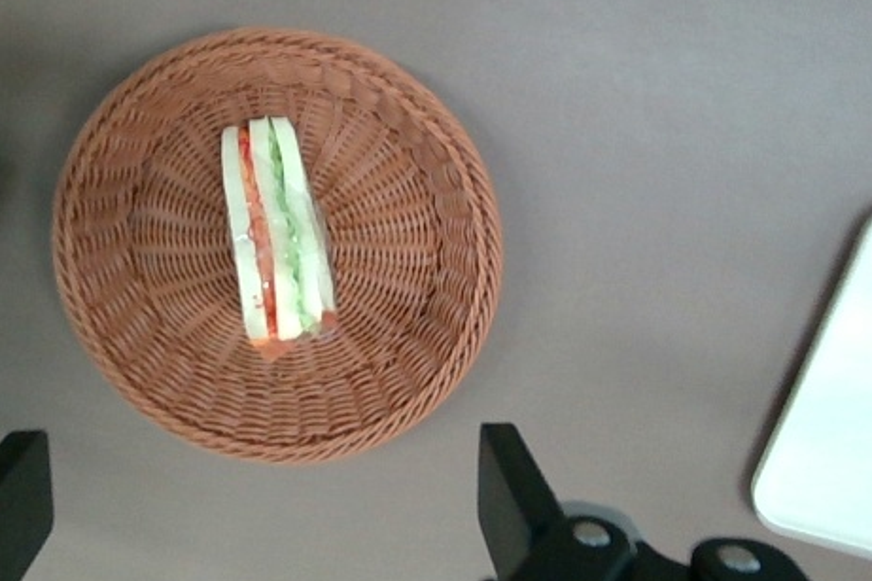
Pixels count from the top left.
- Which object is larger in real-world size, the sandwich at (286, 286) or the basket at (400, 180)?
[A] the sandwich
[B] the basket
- [B]
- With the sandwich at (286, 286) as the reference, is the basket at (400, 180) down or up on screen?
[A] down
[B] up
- [B]
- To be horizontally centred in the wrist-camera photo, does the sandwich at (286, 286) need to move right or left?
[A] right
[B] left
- [A]
